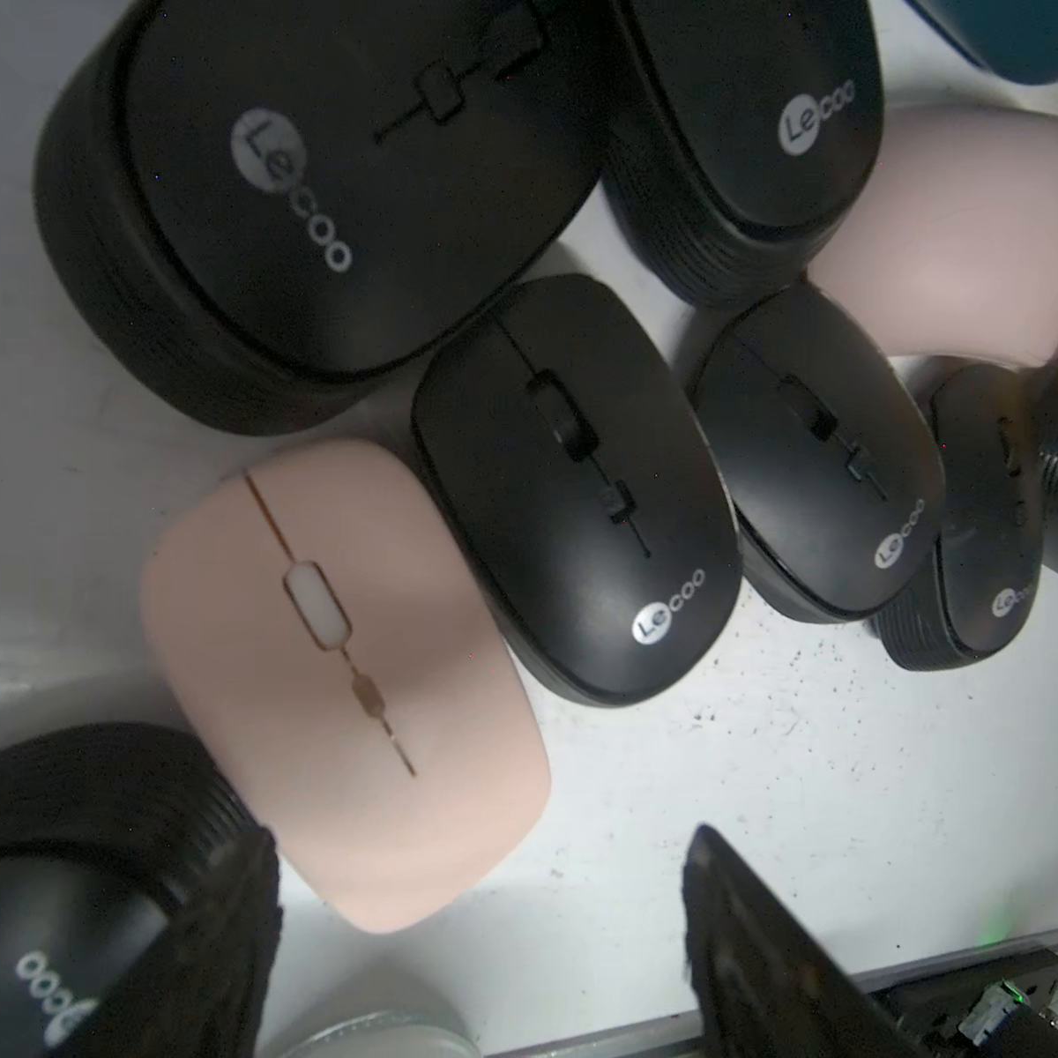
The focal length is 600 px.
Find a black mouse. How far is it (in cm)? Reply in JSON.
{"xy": [565, 453], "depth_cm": 11.6}
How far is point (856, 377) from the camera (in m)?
0.148
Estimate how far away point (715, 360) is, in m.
0.141
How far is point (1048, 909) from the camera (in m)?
0.368
